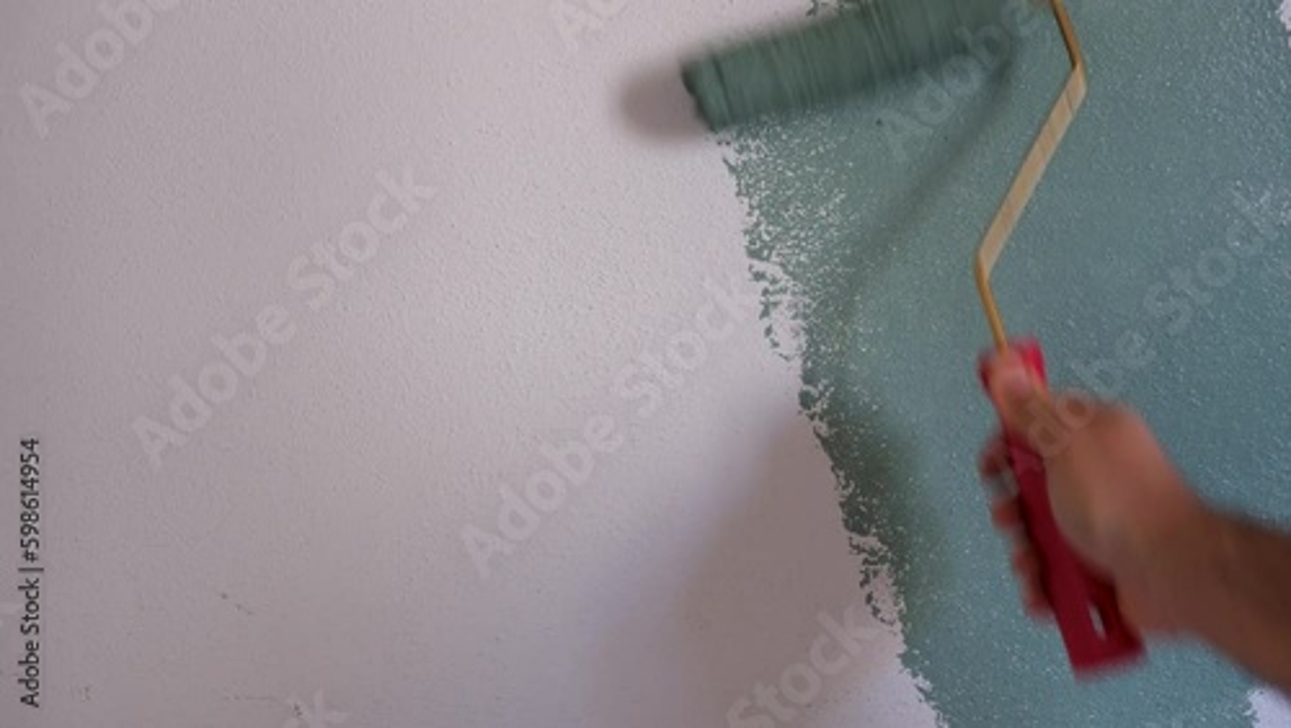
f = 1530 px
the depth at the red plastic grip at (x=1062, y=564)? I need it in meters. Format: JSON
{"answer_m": 0.588}
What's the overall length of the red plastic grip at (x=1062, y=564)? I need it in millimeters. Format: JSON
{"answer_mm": 128}
